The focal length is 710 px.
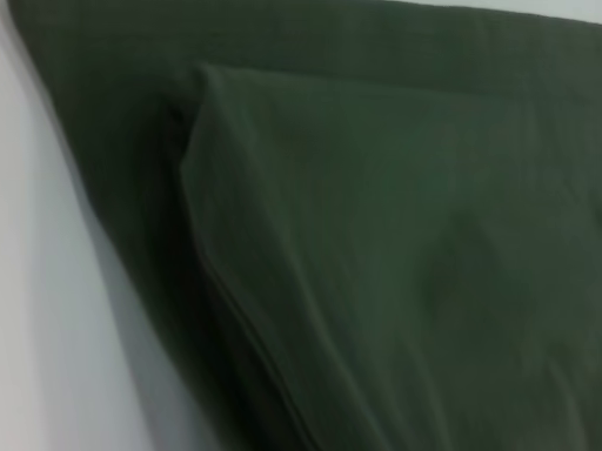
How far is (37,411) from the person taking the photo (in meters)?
0.183

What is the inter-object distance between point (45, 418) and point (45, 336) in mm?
22

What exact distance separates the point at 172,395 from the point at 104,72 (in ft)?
0.346

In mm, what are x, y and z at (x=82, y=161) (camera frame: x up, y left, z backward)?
(20, 66, -217)

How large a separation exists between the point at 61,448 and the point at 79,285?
0.045m

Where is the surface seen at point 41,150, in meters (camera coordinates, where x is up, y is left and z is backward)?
(0.022, 0.077, -0.212)

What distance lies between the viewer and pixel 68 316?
0.647 feet

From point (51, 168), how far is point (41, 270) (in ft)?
0.107

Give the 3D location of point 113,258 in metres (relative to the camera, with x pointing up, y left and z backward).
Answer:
(-0.010, 0.056, -0.212)

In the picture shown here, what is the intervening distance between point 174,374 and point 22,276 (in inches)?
2.01

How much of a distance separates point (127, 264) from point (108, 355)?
0.028 meters

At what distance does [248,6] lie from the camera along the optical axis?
0.912 ft

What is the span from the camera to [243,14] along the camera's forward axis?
0.275 metres

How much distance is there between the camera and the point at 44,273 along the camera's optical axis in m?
0.198

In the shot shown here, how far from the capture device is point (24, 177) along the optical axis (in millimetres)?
206

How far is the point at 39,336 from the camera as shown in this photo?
0.626ft

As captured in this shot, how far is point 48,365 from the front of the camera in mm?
189

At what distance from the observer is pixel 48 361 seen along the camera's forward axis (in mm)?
189
